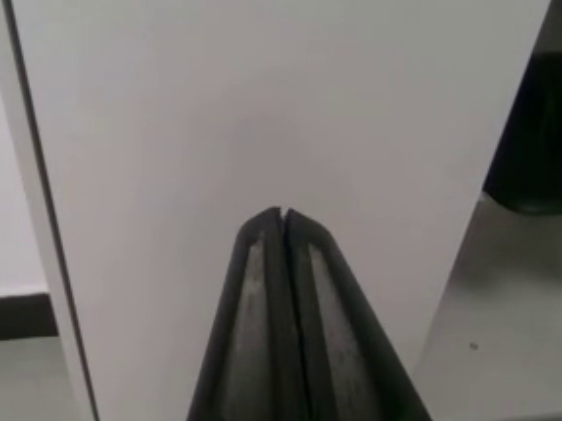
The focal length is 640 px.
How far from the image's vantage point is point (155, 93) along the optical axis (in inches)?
11.83

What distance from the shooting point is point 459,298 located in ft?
2.342

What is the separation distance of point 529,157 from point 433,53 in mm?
231

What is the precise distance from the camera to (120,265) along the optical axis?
36.3 centimetres

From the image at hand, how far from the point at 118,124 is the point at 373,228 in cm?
16.6

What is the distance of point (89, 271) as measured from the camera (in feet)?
1.176

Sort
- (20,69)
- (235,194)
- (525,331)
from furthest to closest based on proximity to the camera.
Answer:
(525,331) → (235,194) → (20,69)

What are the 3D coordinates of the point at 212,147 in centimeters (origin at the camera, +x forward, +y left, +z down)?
(32.8, 3.5, -3.2)

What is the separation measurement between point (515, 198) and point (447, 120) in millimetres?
156

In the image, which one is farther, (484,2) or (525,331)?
(525,331)

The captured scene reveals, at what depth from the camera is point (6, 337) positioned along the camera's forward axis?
0.786 m

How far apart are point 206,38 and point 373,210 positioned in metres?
0.148

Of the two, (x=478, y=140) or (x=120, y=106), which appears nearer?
(x=120, y=106)

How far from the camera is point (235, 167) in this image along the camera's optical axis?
1.116 feet

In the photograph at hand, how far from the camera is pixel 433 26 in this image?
1.035ft

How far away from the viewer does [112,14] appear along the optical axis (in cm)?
27.2

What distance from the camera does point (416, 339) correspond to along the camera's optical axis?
0.474 meters

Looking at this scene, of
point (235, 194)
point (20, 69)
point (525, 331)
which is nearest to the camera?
point (20, 69)

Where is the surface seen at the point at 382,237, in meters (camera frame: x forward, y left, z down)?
(0.400, -0.061, 0.017)

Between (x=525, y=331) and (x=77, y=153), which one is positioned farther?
(x=525, y=331)

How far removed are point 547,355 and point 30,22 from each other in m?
0.600

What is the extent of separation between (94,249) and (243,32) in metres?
0.144

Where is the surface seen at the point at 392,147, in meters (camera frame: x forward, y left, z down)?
(0.356, -0.059, -0.033)
